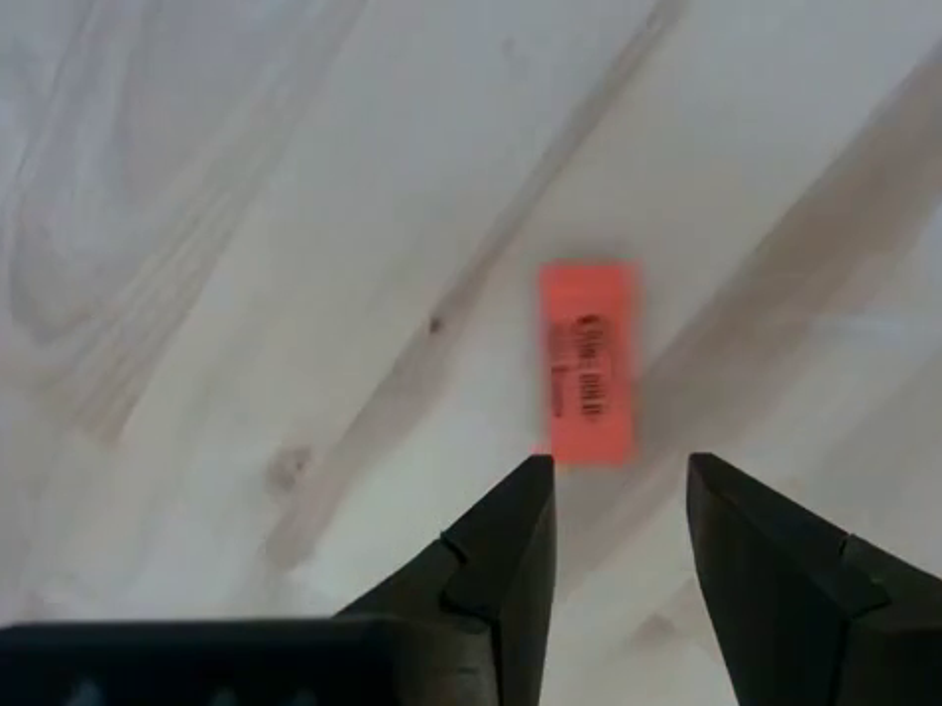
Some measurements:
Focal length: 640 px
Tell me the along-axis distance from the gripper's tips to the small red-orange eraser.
approx. 3.8 centimeters
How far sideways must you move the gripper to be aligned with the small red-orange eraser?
left: 0.3 centimeters
